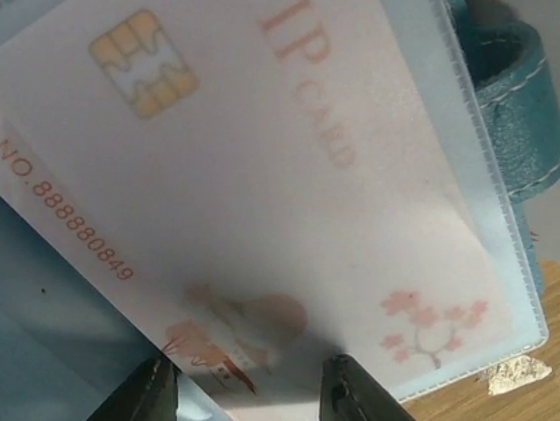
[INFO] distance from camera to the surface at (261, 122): 0.067 m
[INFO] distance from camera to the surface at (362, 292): 0.085 m
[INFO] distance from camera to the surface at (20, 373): 0.079 m
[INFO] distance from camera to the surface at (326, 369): 0.092 m
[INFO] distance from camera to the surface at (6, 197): 0.065 m
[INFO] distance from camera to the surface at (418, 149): 0.073 m
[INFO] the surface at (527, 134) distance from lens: 0.078 m
